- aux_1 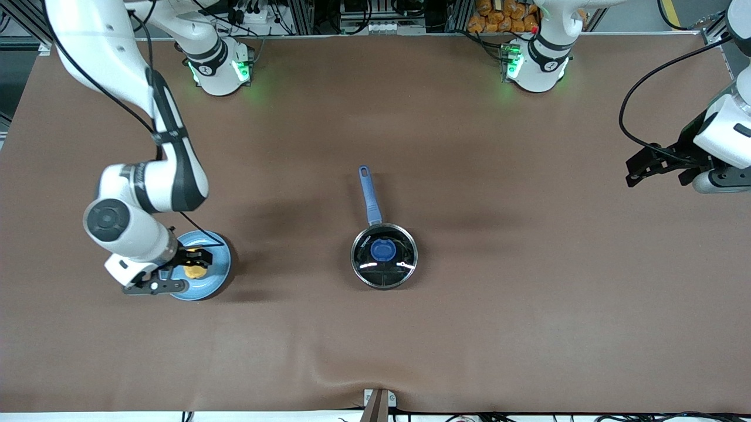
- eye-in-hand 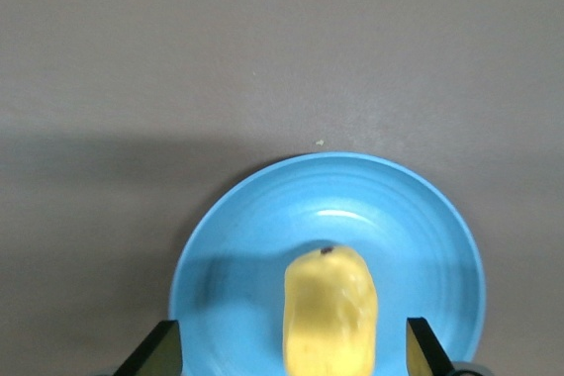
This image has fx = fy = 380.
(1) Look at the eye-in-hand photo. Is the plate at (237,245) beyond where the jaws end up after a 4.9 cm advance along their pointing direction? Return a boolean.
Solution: true
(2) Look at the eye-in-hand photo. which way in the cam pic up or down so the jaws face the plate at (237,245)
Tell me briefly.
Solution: Nudge it up.
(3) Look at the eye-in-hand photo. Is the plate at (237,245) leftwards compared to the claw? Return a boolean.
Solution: true
